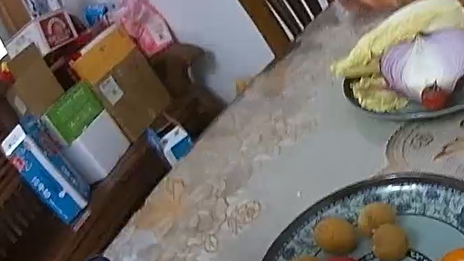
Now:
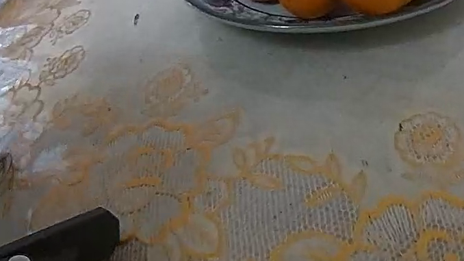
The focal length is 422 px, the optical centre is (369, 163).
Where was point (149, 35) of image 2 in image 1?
out of view
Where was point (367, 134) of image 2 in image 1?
out of view
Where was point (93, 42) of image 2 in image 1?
out of view
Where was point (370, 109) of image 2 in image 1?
out of view
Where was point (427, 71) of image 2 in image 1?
out of view
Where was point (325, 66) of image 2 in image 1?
out of view
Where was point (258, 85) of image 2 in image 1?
out of view
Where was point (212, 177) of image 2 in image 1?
out of view
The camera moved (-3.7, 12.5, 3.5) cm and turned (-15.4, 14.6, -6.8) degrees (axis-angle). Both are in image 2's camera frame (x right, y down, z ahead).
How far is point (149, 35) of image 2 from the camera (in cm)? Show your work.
Same point in image 1: out of view, so can't triangulate
Estimated depth: about 19.7 cm
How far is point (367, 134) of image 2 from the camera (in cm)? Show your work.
Same point in image 1: out of view, so can't triangulate
Estimated depth: about 15.7 cm
